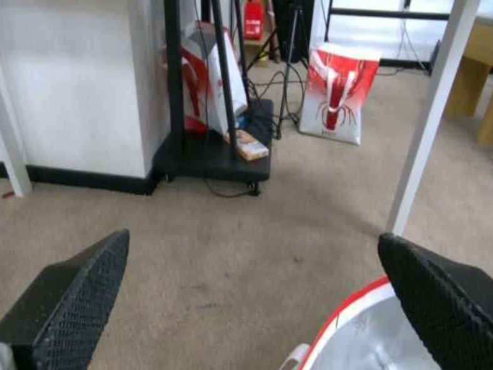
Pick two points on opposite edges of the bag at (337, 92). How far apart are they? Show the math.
Actual span ~ 25.7 cm
Edges: (306, 87), (365, 98)
Span in pixels = sqrt((365 - 306)**2 + (98 - 87)**2) = 60 px
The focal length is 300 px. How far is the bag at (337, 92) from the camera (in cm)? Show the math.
Distance = focal length * actual span / span in pixels = 300 * 25.7 / 60 = 128.5 cm
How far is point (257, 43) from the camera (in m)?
2.316
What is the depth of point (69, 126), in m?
0.981
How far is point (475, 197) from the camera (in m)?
1.121
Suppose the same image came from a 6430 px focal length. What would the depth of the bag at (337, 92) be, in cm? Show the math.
Distance = focal length * actual span / span in pixels = 6430 * 25.7 / 60 = 2754.2 cm
